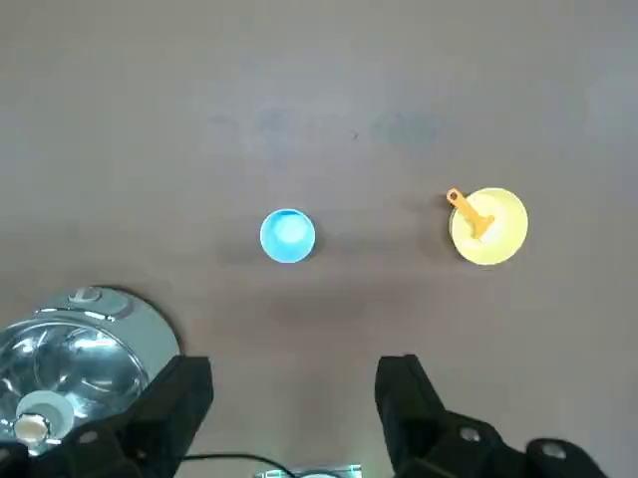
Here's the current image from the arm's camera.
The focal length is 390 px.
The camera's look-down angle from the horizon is 80°.
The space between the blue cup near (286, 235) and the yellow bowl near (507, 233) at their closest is 0.205 m.
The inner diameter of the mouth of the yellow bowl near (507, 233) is 0.106 m.
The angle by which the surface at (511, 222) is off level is 67°.
